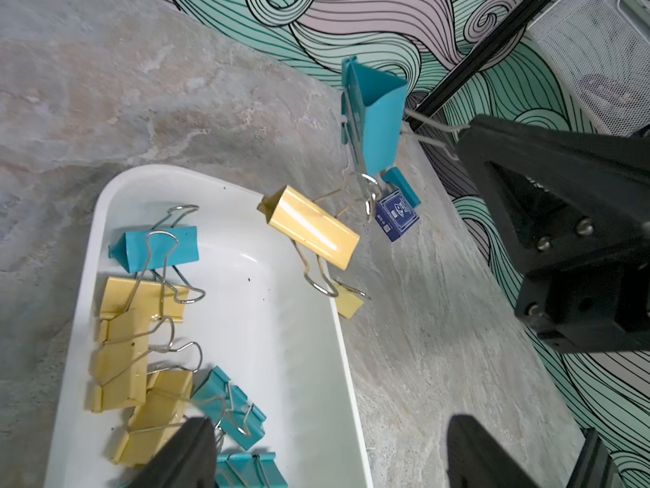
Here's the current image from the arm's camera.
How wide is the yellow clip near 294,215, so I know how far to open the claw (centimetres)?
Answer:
1.9
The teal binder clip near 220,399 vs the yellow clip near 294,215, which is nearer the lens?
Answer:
yellow clip
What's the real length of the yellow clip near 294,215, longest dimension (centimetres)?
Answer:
5.3
